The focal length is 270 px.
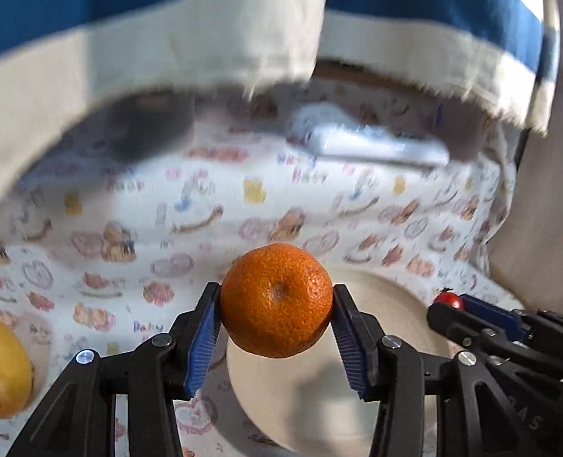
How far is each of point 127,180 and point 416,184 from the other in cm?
24.5

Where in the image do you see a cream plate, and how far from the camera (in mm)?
[310, 412], 166 mm

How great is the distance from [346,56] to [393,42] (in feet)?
0.158

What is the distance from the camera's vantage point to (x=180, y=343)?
0.074 meters

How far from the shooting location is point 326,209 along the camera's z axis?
211mm

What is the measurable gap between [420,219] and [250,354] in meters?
0.231

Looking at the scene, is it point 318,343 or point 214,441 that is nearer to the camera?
point 214,441

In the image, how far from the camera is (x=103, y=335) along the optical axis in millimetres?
199

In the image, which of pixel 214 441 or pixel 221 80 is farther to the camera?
pixel 214 441

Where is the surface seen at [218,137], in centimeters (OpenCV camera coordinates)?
(-5.4, -7.8, 21.7)

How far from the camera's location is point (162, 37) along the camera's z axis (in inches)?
3.55

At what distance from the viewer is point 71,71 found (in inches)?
2.98

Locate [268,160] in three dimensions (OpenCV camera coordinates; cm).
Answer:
(-0.9, -4.9, 19.0)

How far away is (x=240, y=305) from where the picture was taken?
0.097 m

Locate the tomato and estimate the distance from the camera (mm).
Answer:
(448, 300), 139 mm

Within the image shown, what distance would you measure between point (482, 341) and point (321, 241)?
168 mm

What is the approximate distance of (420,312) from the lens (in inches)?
9.17

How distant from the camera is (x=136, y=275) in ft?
0.635

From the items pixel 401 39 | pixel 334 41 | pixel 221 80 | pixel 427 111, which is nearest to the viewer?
pixel 221 80
